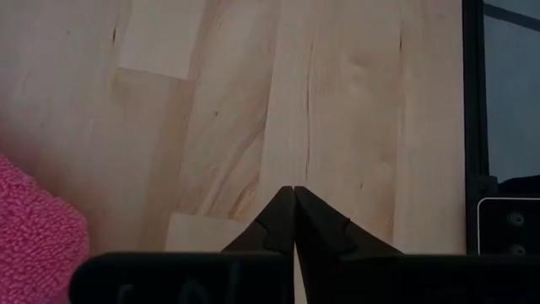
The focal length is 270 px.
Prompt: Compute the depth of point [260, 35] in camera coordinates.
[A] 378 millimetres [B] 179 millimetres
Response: B

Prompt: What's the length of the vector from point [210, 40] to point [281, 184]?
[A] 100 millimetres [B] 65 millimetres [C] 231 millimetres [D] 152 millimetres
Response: A

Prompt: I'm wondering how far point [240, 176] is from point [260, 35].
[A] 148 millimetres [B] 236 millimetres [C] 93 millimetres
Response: C

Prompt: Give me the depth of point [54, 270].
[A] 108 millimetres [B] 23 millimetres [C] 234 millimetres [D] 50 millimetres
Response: A

